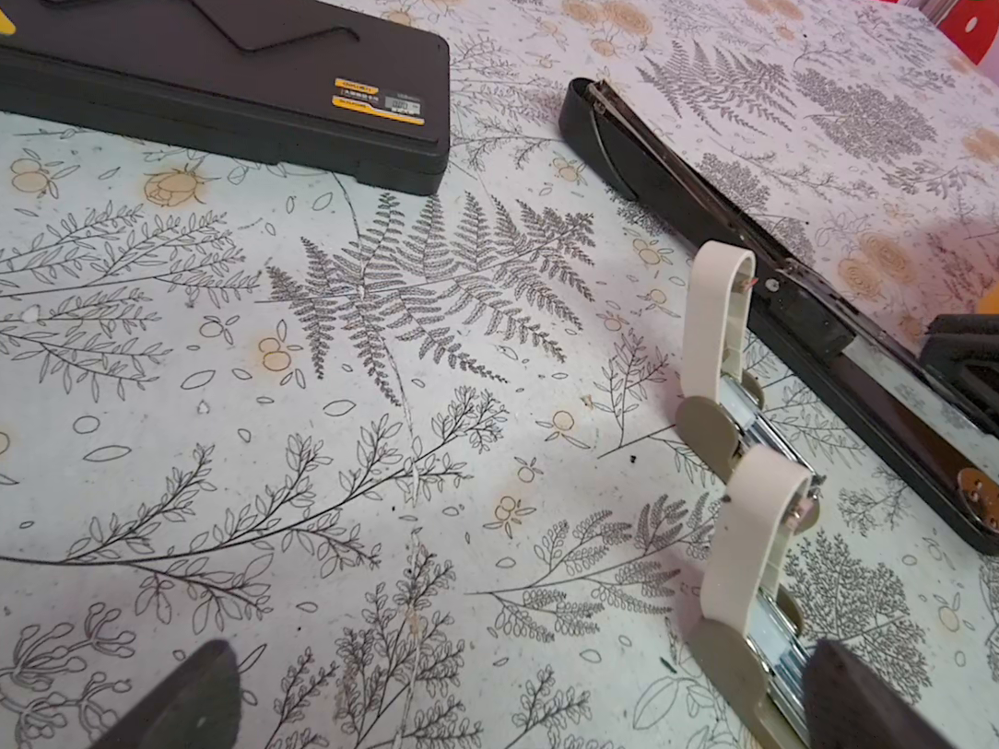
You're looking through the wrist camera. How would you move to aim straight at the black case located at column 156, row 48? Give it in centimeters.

Left 14.4 cm; up 6.7 cm.

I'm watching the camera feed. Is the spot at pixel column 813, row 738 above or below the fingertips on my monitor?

Below.

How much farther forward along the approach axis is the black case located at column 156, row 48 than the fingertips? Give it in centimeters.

20.5 cm.

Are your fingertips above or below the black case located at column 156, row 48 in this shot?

Below.

